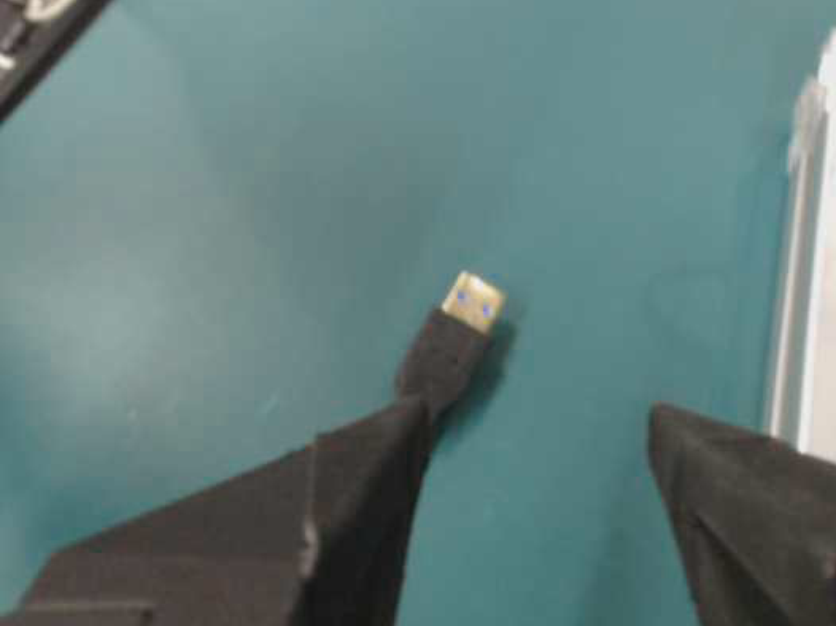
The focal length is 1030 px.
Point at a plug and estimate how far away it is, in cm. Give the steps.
Position in the image: (472, 302)
Endpoints: (420, 331), (480, 363)
Size in the image = √((480 − 420)² + (363 − 331)²) = 68 px
Physical size ≈ 1.5 cm
Distance = focal length × physical size / size in the image = 1030 × 1.5 / 68 = 22.7 cm
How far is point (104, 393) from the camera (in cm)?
22.8
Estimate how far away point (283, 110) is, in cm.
27.5
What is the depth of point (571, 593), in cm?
21.8
